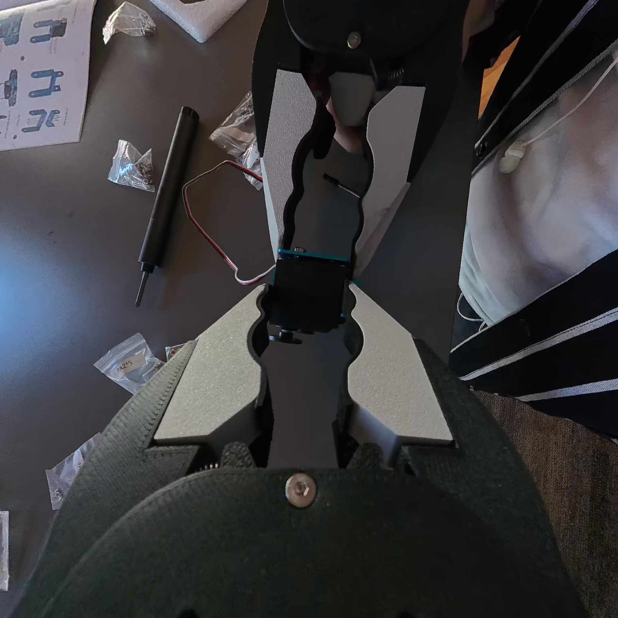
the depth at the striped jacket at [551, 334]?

around 7.2 inches

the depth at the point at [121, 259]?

around 9.8 inches

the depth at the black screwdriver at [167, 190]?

around 9.2 inches

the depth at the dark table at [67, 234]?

around 10.5 inches

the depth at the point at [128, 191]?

around 10.2 inches

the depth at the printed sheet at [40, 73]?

around 11.9 inches

